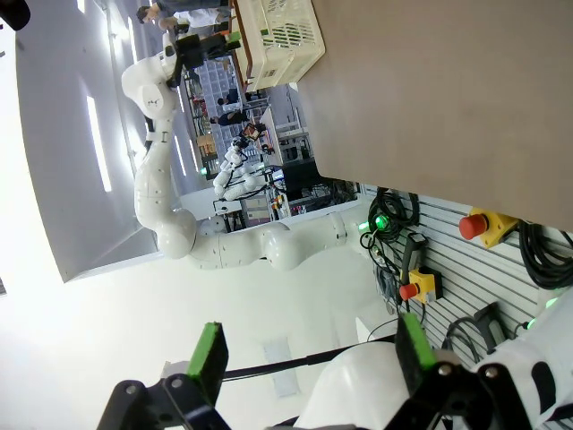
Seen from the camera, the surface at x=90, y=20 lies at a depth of 9.8 ft.
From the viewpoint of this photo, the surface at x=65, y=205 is 7.3 ft away.
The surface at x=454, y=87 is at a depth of 1.2 ft.
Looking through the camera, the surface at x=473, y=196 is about 1.3 ft away.
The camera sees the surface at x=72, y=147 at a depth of 8.0 ft.
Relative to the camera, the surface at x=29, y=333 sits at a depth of 6.5 ft.
